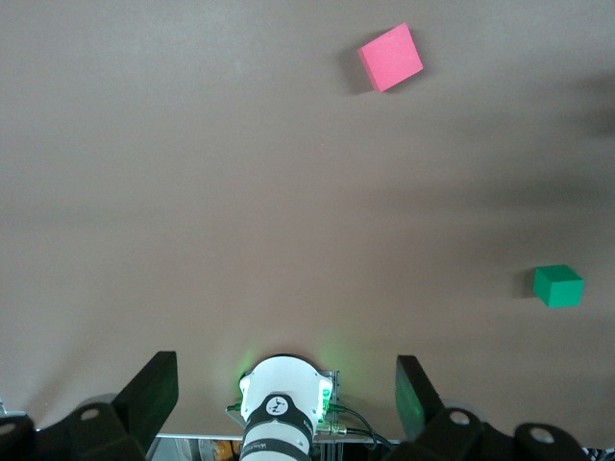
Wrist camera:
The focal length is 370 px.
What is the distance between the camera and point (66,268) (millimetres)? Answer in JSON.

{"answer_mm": 675}

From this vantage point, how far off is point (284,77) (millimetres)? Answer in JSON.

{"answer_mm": 529}

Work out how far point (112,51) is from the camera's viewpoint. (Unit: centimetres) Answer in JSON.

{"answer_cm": 52.4}

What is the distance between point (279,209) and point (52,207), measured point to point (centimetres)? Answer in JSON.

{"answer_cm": 38.7}

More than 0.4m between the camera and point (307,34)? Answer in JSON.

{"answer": true}

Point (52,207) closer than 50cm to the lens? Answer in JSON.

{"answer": false}

